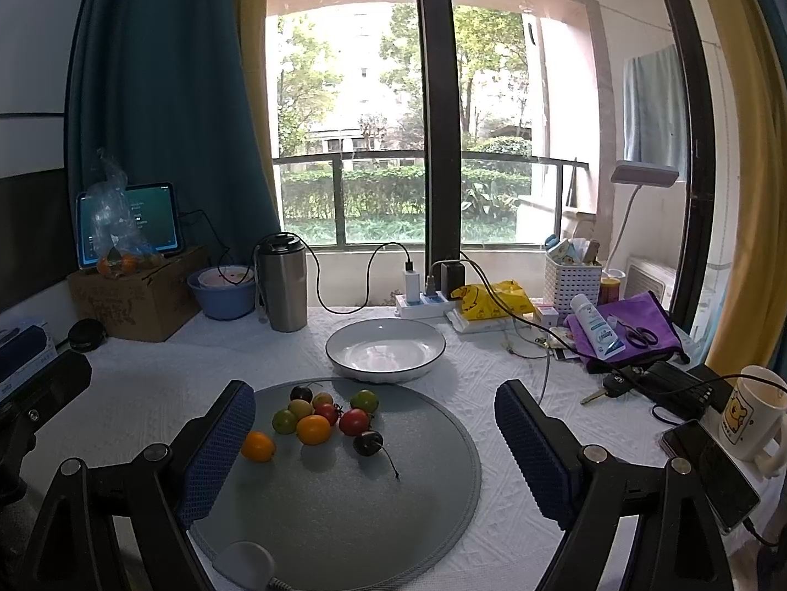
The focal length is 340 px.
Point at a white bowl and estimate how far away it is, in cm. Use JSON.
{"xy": [374, 350], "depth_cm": 53.1}
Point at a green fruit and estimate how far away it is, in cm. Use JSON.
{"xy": [283, 422], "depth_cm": 34.7}
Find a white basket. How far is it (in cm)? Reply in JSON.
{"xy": [564, 280], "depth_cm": 54.0}
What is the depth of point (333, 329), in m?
0.618
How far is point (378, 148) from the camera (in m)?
2.048
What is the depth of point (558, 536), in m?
0.200
